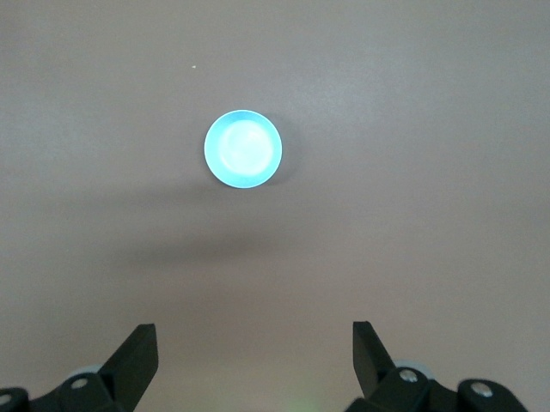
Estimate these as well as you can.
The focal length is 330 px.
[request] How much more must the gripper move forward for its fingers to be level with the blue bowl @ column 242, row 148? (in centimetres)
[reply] 41 cm more.
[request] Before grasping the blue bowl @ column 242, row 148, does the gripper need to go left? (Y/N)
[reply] Y.
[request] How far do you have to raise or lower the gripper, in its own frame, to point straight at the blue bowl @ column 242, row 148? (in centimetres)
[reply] Move 11 cm up.
